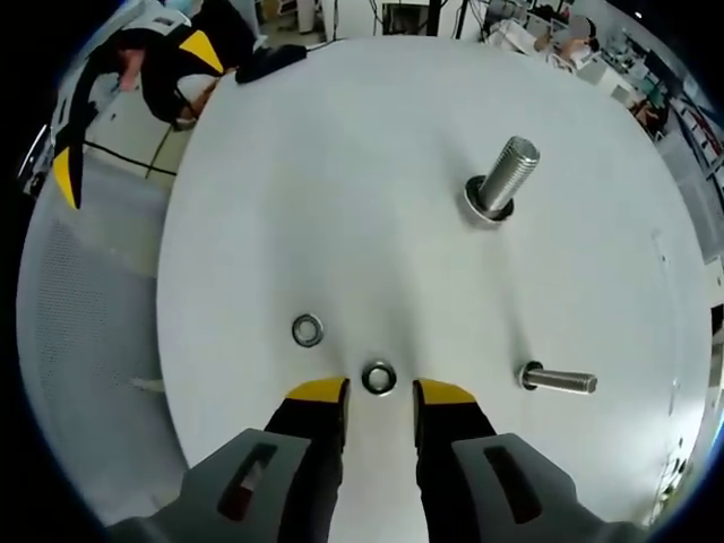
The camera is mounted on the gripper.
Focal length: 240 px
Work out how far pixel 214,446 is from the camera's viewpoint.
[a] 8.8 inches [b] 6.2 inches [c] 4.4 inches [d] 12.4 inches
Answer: [c]
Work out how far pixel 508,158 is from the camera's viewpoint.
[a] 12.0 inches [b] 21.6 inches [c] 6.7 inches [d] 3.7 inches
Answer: [d]
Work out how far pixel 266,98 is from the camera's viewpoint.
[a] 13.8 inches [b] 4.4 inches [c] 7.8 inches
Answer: [c]
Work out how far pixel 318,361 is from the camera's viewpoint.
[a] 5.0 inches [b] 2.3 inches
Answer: [a]
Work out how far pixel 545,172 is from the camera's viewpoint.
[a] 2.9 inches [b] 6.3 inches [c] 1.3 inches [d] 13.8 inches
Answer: [b]
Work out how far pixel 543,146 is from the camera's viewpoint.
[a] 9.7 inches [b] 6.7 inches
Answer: [b]
